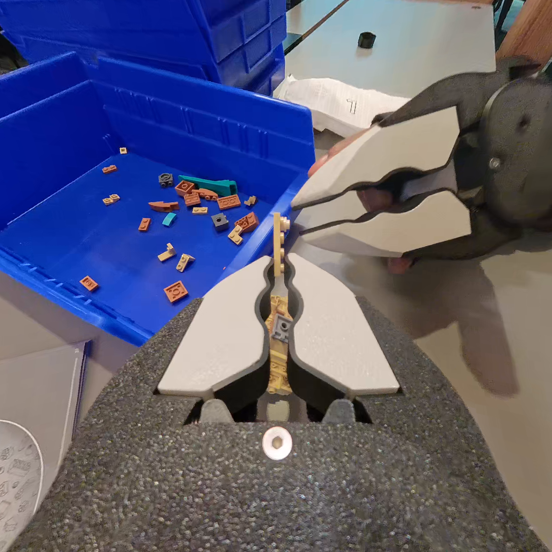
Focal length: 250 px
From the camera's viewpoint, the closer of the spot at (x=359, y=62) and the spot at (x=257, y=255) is the spot at (x=257, y=255).
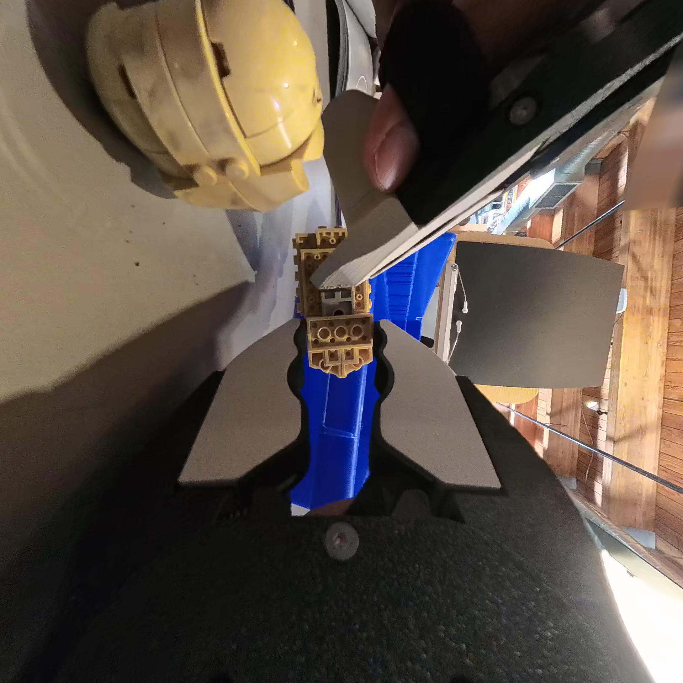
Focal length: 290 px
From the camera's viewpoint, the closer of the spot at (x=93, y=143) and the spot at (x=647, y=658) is the spot at (x=93, y=143).
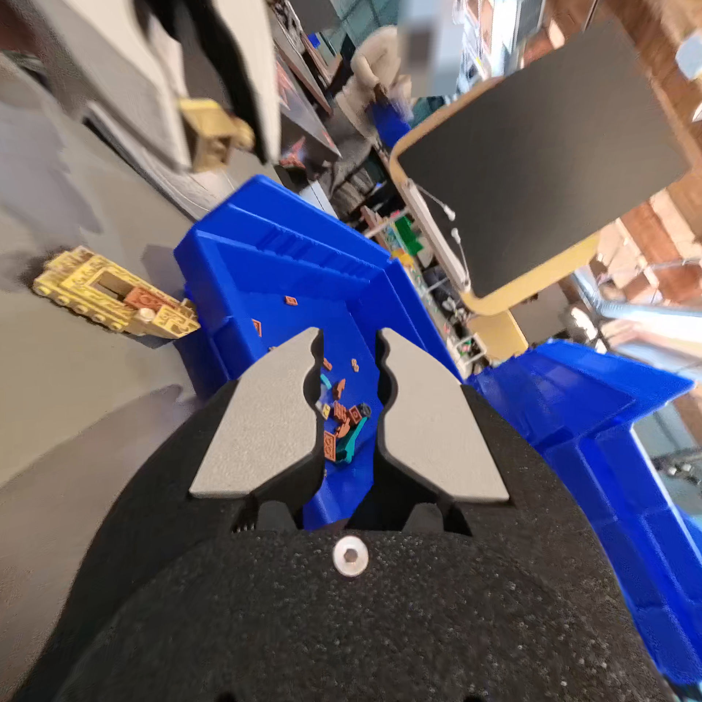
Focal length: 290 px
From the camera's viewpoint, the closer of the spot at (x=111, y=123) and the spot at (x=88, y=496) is the spot at (x=88, y=496).
